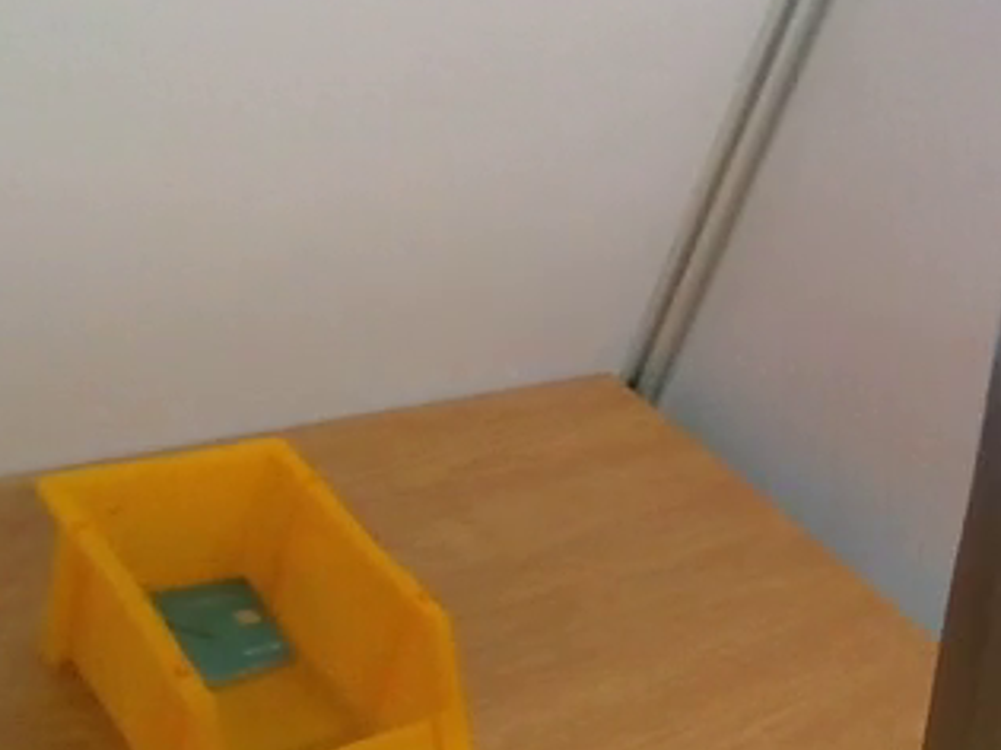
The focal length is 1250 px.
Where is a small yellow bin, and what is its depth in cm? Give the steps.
Pixel: (395, 716)
Opposite edges: (81, 673), (442, 611)
Apparent size = sqrt((442 - 81)^2 + (673 - 611)^2) = 366 px
Physical size: about 15.1 cm
Distance from the camera = focal length * physical size / apparent size = 1250 * 15.1 / 366 = 51.6 cm
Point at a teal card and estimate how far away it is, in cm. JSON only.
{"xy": [224, 627], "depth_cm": 58.0}
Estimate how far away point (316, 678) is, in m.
0.578
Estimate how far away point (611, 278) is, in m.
0.892
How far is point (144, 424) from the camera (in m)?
0.670
